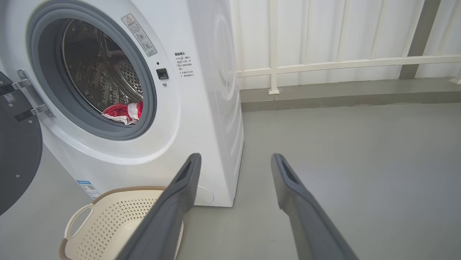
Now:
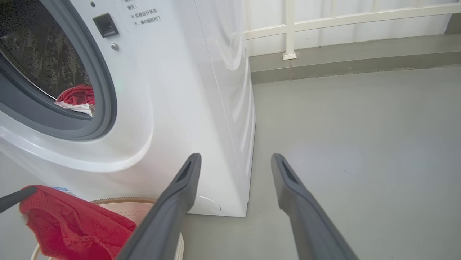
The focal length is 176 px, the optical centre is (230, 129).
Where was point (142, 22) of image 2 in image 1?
[184, 75]
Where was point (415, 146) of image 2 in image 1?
[363, 161]
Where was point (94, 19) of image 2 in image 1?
[156, 70]
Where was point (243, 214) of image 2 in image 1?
[230, 205]
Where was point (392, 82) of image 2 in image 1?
[353, 115]
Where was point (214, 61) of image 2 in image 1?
[217, 95]
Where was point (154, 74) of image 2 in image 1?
[185, 100]
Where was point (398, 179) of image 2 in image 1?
[346, 184]
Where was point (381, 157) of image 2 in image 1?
[336, 169]
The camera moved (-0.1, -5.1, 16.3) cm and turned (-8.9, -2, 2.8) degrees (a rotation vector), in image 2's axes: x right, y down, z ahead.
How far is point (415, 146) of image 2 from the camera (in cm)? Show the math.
Match in image 1: (363, 161)
Lens distortion: too large to triangulate
Estimated depth ≈ 47.6 cm
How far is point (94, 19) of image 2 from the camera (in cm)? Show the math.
Match in image 1: (156, 70)
Lens distortion: too large to triangulate
Estimated depth ≈ 18.1 cm
